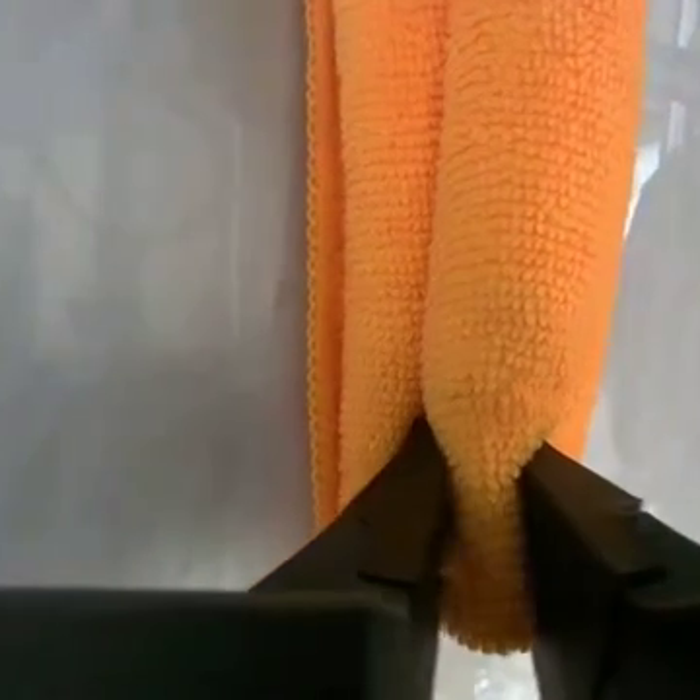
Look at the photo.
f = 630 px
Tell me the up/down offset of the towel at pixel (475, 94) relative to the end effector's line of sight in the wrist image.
up 6.0 cm

